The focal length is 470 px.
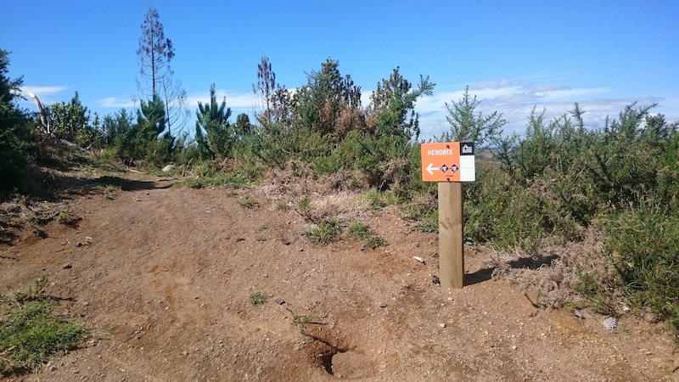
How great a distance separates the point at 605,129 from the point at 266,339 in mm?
6305

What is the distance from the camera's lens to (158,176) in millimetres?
11484

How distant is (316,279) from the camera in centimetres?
490

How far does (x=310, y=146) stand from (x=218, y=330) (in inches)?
214

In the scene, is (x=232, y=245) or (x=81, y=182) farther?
(x=81, y=182)

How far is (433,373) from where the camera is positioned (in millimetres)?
3447

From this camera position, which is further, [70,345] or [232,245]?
[232,245]

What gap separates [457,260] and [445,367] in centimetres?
124

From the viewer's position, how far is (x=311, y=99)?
10.7 meters

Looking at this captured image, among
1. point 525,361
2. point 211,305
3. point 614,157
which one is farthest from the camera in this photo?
point 614,157

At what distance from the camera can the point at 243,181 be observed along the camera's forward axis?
914cm

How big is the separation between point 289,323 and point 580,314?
8.11 ft

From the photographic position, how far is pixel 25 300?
432 cm

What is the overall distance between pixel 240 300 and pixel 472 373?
2207mm

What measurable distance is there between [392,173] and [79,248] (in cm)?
441

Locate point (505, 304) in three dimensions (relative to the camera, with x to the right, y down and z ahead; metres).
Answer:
(1.50, 1.03, 4.29)

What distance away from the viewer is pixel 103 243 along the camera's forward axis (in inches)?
229

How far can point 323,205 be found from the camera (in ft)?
22.4

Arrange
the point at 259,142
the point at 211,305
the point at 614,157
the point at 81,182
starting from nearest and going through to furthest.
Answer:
the point at 211,305 < the point at 614,157 < the point at 81,182 < the point at 259,142

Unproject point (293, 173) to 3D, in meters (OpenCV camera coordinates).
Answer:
(-0.83, -0.31, 8.48)

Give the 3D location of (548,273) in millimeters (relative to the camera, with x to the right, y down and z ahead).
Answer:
(1934, 765, 4375)

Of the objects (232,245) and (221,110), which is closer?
(232,245)

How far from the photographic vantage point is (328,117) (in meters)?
10.5
